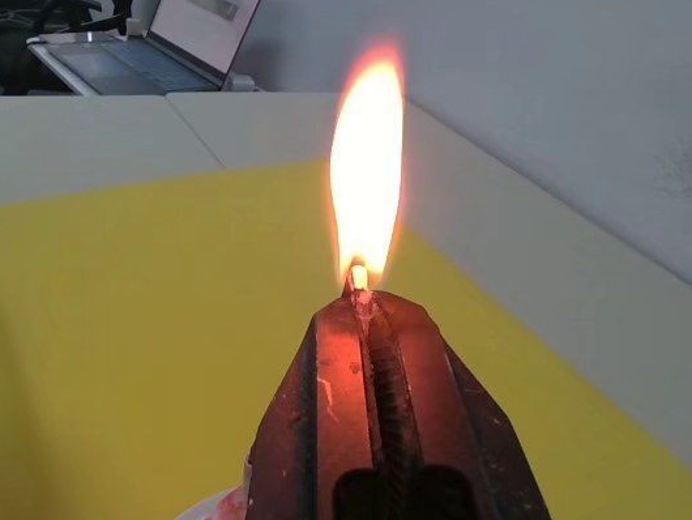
point-to-point distance the burning match at (358, 277)–the spot at (410, 358): 3.1 centimetres
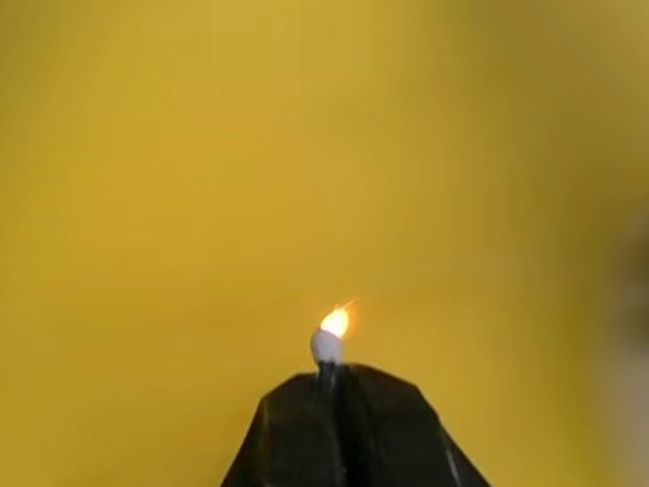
point-to-point distance the spot at (404, 476)–the lit match at (330, 334): 4.6 centimetres
